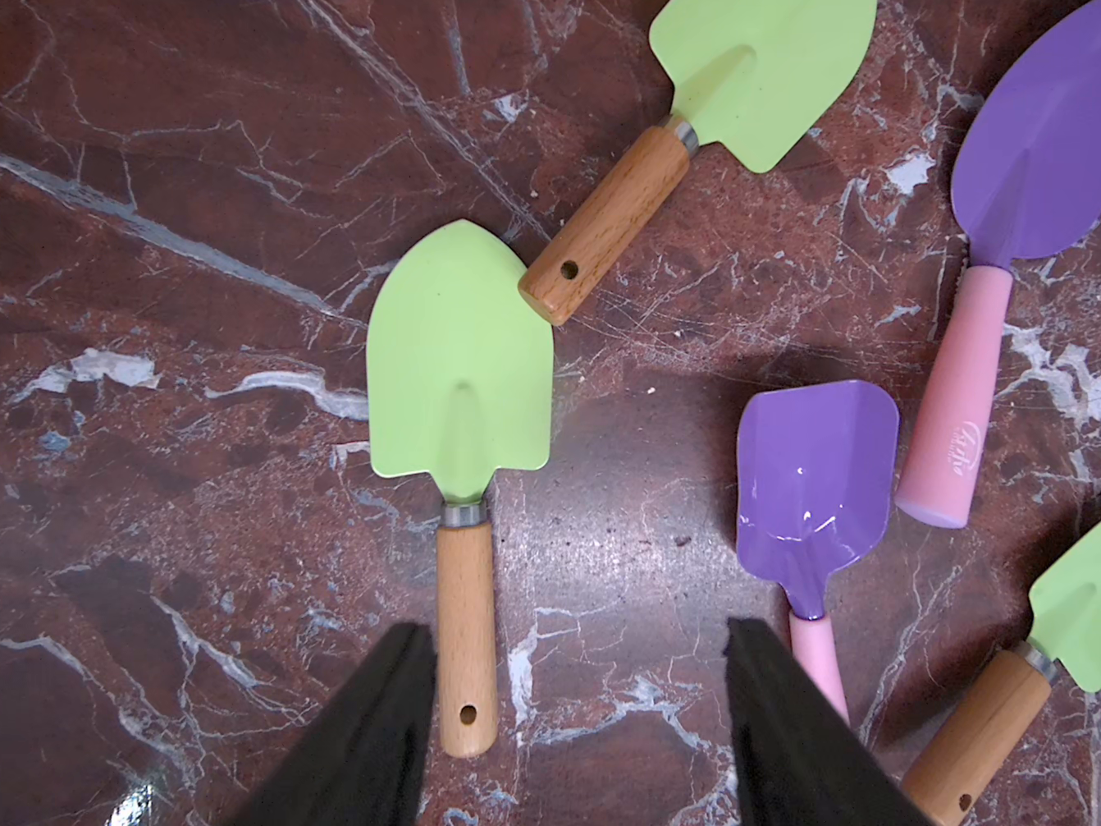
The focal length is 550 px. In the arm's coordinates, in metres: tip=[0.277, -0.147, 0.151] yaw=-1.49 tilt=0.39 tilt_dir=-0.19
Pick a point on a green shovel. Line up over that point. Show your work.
Green shovel: at (461, 360)
Spot straight below the gripper: (541, 433)
Error right in the picture: about -0.032 m
Error up in the picture: about 0.030 m
Picture right, in the arm's axes = (cos(yaw), sin(yaw)) = (cos(-1.49), sin(-1.49)) = (0.081, -0.997)
Picture up, in the arm's axes = (-sin(yaw), cos(yaw)) = (0.997, 0.081)
Move = error right * picture right + error up * picture up = -0.032 * (0.081, -0.997) + 0.030 * (0.997, 0.081) = (0.027, 0.034) m
New position = tip + move = (0.277, -0.147) + (0.027, 0.034) = (0.304, -0.113) m
Length of the move = sqrt(0.027^2 + 0.034^2) = 0.043 m
Lined up before the move (within 0.02 m)? 0.043 >= 0.02, so no
